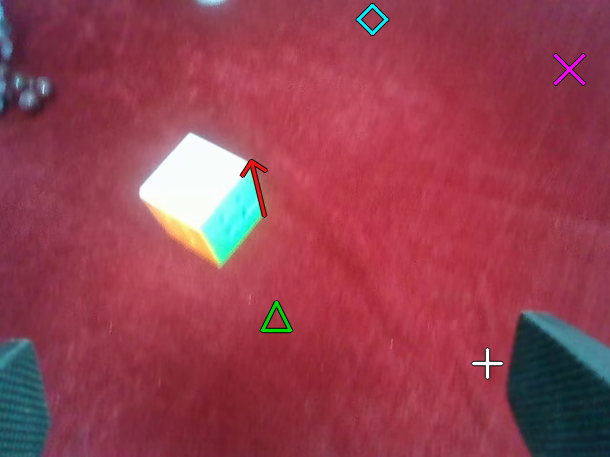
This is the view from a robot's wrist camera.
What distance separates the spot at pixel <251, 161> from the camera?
470 mm
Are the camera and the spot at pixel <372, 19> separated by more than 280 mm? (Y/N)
Y
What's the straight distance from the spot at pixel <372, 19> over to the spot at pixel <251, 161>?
181 mm
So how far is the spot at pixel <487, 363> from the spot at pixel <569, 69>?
255 mm
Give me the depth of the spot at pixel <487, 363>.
361 mm
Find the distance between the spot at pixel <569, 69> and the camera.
467 mm
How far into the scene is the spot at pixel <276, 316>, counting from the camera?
398 mm
